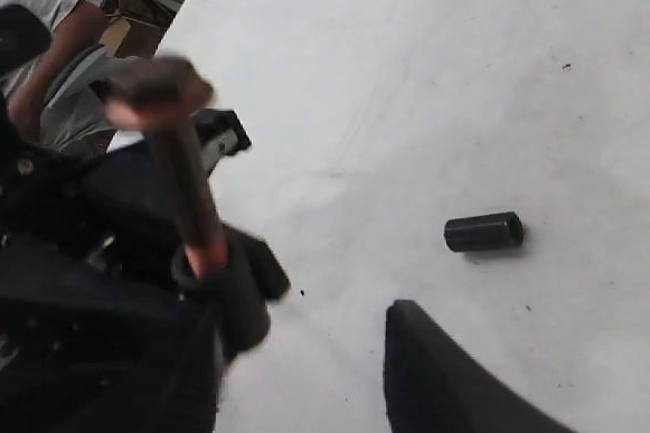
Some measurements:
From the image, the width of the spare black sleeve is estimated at 2 centimeters.
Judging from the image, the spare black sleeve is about 4 centimeters long.
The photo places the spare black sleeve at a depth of 27 centimeters.
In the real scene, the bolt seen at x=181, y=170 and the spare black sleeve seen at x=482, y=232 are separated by 19 centimeters, point to point.
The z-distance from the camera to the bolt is 12 centimeters.
